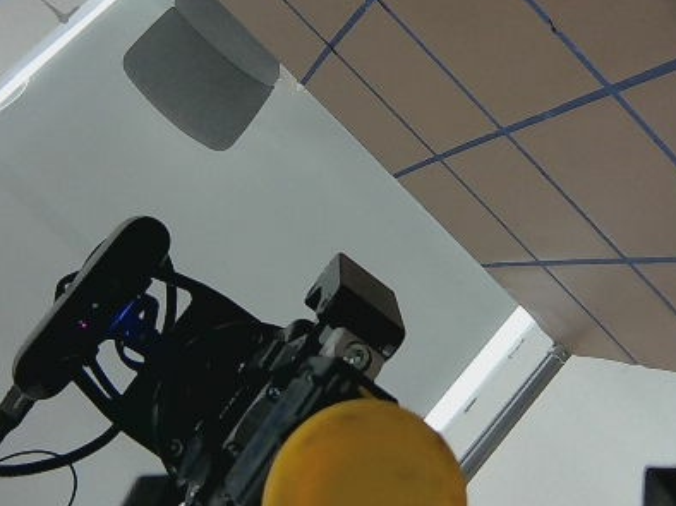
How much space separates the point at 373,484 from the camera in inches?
5.79

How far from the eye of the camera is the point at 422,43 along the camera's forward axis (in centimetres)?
98.2

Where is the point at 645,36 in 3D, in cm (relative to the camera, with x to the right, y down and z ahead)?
(26.7, -18.7, 68.0)

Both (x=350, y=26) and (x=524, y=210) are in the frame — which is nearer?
(x=350, y=26)

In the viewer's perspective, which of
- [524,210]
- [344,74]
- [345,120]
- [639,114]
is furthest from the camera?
[345,120]

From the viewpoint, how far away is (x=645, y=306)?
1117 millimetres

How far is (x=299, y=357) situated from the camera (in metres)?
0.261

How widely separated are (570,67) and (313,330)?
0.630 m

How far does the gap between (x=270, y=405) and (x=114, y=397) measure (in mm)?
99

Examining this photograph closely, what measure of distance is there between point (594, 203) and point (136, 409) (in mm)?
784

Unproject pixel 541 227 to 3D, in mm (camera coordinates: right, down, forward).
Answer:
(297, -38, 1163)

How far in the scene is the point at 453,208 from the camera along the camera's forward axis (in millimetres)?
1372

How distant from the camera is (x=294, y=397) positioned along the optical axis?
0.231 metres

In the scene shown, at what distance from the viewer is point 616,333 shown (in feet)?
4.204

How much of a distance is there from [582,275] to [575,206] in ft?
0.632

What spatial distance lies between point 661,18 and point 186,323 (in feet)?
1.678

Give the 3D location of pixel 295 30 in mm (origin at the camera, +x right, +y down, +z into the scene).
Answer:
(-67, -353, 1244)

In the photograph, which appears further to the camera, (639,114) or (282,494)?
(639,114)

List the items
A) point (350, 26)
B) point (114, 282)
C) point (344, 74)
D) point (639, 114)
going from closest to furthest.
point (114, 282), point (639, 114), point (350, 26), point (344, 74)

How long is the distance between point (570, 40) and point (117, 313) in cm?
58.1

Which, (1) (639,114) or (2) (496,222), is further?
(2) (496,222)

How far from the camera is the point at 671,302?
1051 mm

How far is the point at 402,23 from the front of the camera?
0.974m
